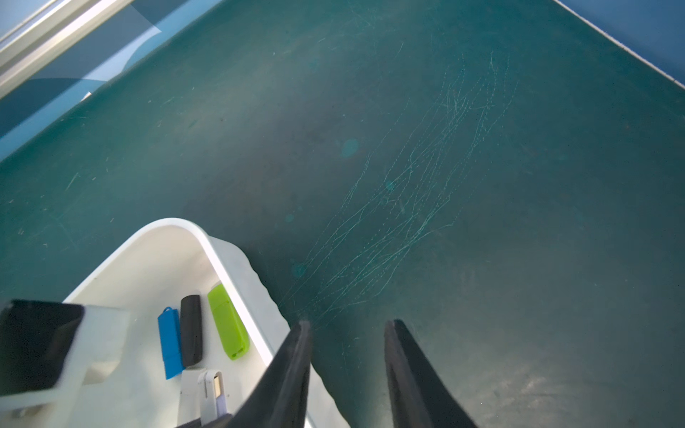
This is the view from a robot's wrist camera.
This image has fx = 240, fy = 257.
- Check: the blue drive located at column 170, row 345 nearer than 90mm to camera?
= No.
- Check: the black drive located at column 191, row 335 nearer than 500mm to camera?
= Yes.
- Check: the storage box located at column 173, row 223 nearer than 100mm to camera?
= No.
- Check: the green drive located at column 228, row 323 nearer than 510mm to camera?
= Yes.
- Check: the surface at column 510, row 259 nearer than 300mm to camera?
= Yes.
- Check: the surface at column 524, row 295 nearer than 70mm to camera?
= No.
